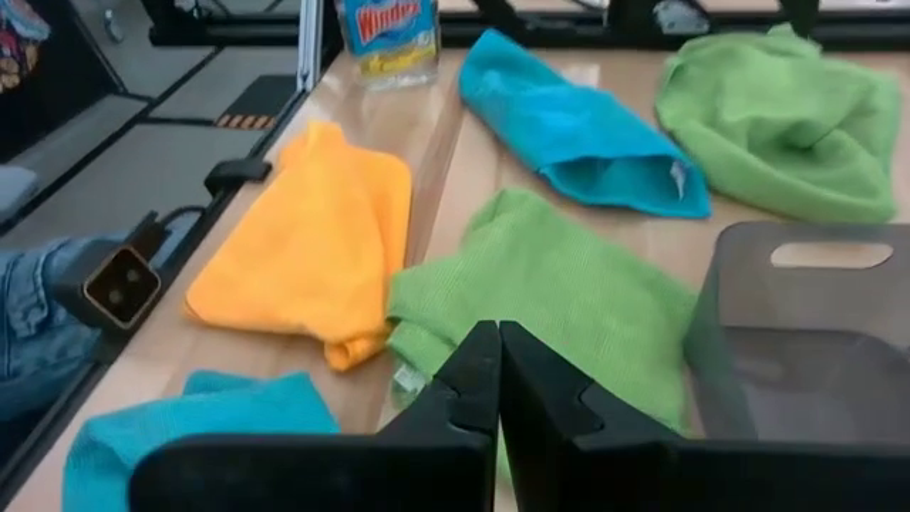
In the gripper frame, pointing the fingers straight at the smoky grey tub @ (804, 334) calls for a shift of 0.198 m to the right and 0.085 m down.
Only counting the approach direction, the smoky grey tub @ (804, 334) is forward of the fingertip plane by 0.147 m.
